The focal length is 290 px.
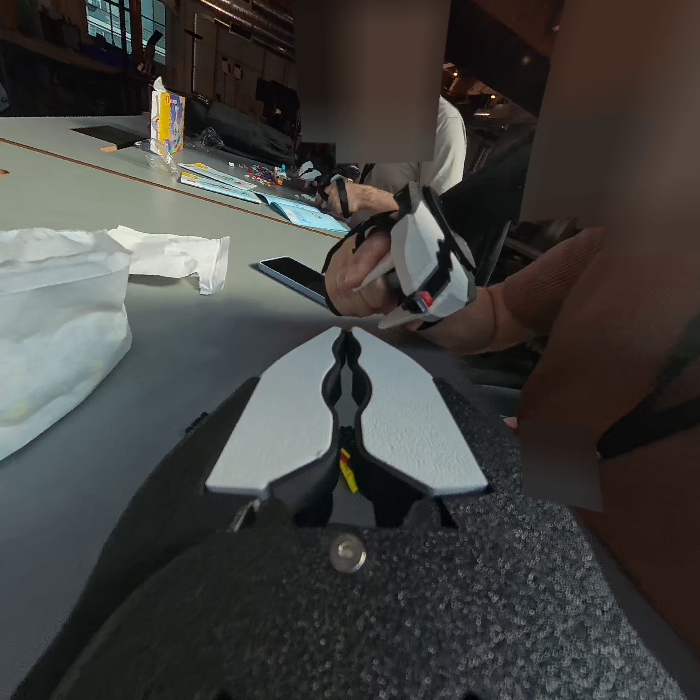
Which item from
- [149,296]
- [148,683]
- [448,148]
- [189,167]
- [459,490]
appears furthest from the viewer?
[448,148]

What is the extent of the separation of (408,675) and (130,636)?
3.8 centimetres

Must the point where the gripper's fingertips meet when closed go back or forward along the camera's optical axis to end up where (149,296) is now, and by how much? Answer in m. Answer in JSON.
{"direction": "forward", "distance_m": 0.136}

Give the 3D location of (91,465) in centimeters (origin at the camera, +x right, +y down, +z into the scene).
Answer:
(-13.2, 5.9, 15.0)

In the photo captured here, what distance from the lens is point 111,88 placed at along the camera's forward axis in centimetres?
349.4

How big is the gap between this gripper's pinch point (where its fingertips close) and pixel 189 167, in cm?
88.4

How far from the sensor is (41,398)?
149 millimetres

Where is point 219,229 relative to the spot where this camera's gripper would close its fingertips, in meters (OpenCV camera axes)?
(-0.218, -0.193, 0.347)

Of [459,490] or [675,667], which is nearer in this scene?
[459,490]

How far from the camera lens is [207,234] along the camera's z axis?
0.46 metres

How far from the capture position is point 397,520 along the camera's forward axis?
17.6cm

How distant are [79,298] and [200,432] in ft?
0.45

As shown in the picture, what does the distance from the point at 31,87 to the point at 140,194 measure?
4126mm

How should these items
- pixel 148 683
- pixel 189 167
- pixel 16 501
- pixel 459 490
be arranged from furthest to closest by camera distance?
pixel 189 167 > pixel 16 501 > pixel 459 490 > pixel 148 683

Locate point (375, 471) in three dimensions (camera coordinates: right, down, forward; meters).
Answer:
(0.006, 0.029, 0.069)

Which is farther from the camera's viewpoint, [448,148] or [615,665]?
[448,148]

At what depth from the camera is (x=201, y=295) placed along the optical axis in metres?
0.31

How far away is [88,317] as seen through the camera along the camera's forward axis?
0.17m

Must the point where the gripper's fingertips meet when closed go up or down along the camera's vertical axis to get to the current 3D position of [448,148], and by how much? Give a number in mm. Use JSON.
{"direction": "up", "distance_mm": 568}

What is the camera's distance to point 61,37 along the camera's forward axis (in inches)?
143.51

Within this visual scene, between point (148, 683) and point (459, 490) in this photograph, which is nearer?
point (148, 683)

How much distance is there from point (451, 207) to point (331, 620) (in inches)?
10.61

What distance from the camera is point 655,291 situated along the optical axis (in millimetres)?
234

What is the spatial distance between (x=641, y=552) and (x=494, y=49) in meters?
6.18

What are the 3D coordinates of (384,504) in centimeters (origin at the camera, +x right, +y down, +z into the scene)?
(0.9, 3.9, 7.4)

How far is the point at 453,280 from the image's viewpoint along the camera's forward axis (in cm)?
16.7

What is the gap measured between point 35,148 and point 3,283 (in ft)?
2.13
